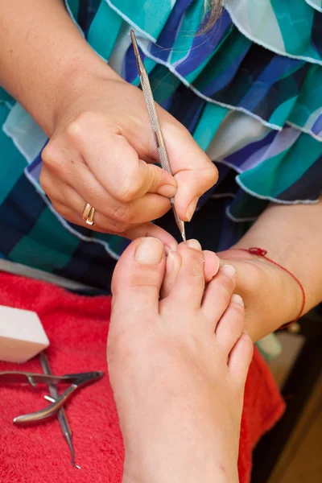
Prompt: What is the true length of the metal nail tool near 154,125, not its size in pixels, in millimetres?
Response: Roughly 130 mm

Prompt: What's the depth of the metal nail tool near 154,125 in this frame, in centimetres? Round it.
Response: Roughly 48 cm

